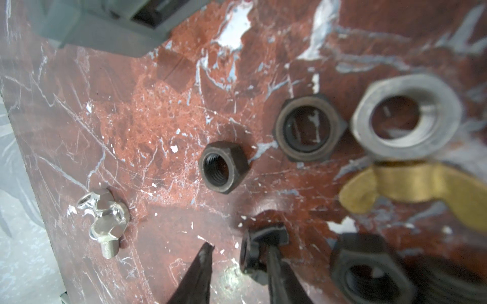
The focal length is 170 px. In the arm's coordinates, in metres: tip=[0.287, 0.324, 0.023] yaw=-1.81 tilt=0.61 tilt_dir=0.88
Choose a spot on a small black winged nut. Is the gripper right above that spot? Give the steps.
Small black winged nut: at (257, 250)
Spot straight below the gripper: (242, 241)
Gap right in the picture ≈ 0.011 m
Gap up in the picture ≈ 0.002 m
Picture right, in the arm's axes = (cos(yaw), sin(yaw)) = (cos(-1.81), sin(-1.81)) = (-0.237, -0.972)
Picture up, in the arm's axes = (-sin(yaw), cos(yaw)) = (0.972, -0.237)
Move = gap right × picture right + gap up × picture up = 0.011 × (-0.237, -0.972) + 0.002 × (0.972, -0.237) = (-0.001, -0.011) m
Goal = tip + move = (0.287, 0.324) + (-0.001, -0.011) = (0.286, 0.313) m
Length of the move = √((-0.001)² + (-0.011)²) = 0.011 m
Lined up (within 0.02 m)? 0.011 < 0.02, so yes
